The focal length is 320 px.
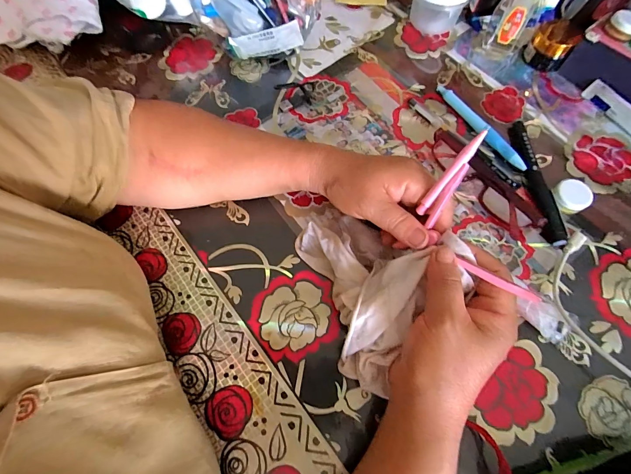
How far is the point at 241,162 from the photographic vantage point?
279 mm

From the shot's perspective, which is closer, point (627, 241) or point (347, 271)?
point (347, 271)

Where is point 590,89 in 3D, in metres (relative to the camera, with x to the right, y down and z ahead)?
(0.303, -0.162, 0.351)

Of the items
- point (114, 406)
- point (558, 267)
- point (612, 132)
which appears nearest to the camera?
point (114, 406)

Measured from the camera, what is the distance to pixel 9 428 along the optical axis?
14.4 cm

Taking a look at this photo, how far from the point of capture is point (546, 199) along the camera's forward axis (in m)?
0.31

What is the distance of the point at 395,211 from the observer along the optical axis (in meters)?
0.24

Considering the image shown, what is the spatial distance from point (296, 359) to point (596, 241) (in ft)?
0.96

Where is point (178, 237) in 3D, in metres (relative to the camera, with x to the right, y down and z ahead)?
(-0.135, 0.001, 0.314)

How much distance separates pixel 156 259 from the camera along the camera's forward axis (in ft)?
1.00

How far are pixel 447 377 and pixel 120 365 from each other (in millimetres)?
198

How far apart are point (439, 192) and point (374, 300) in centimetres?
9.0

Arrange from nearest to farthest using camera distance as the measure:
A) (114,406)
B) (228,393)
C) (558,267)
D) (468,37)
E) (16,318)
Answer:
1. (16,318)
2. (114,406)
3. (228,393)
4. (558,267)
5. (468,37)

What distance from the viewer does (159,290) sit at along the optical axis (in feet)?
0.96

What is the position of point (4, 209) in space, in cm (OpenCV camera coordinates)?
(-18.4, -1.6, 18.9)

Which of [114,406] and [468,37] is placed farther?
[468,37]

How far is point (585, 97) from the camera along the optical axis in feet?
1.17

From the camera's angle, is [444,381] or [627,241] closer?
[444,381]

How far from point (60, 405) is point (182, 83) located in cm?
36.3

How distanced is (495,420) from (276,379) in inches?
6.82

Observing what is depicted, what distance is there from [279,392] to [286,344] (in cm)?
3.7

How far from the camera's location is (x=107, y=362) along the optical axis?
0.624 feet

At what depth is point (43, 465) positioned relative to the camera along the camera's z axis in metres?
0.15
